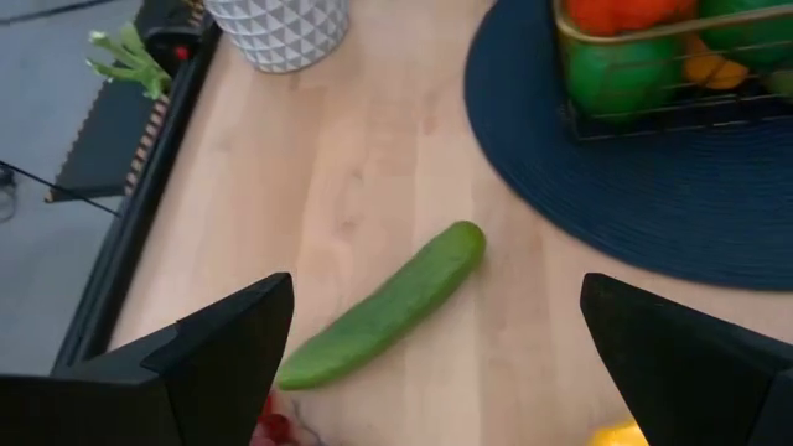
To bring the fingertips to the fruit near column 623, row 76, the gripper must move 0.12m right, 0.06m up and 0.15m forward.
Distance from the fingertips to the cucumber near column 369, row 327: 0.15m.
